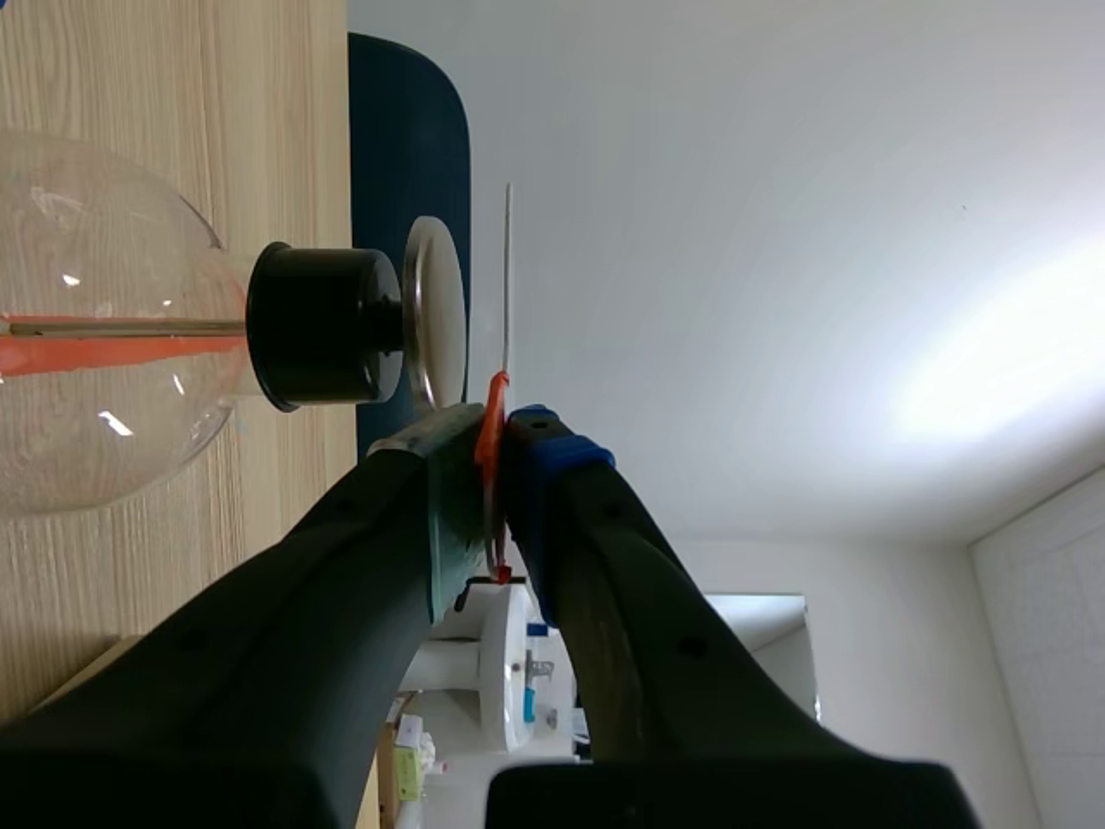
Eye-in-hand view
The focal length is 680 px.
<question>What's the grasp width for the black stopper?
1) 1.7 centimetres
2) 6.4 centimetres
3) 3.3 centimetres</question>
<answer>3</answer>
